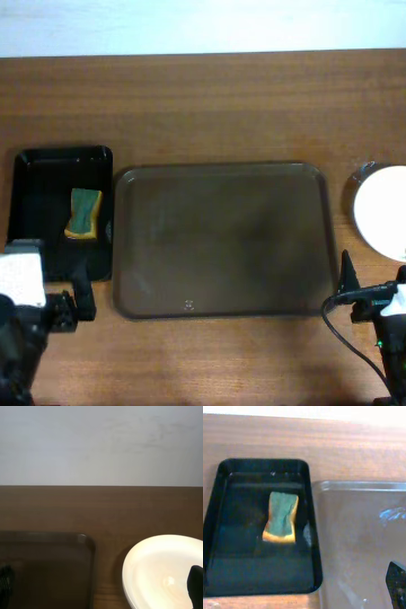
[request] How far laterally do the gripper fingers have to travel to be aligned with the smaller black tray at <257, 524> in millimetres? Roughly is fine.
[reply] left: 75 mm
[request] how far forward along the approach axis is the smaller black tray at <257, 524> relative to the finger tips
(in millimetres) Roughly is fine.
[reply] 225 mm
